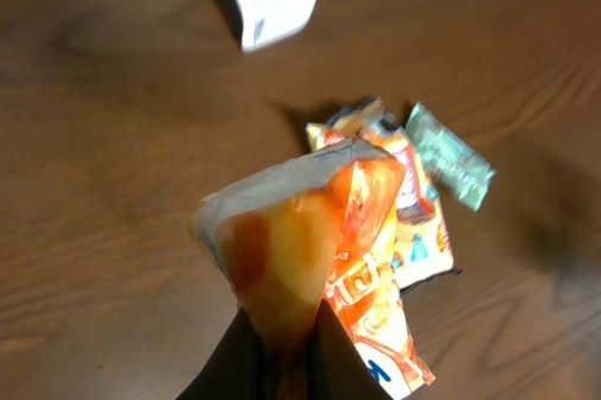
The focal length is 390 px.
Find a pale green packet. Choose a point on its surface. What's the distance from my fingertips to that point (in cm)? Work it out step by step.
Where the fingertips would meet: pixel (274, 322), depth ≈ 9.5 cm
Pale green packet: pixel (457, 167), depth ≈ 42.5 cm
Ahead = object depth - fingertip depth = 42.5 - 9.5 = 33.0 cm
Right of the fingertips ≈ 19.8 cm
Down from the fingertips ≈ -5.3 cm
Total distance = √(ahead² + right² + down²) = √(33.0² + 19.8² + (-5.3)²) = 38.8 cm
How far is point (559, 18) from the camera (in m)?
0.566
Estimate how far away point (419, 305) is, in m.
0.422
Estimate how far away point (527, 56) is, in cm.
53.3
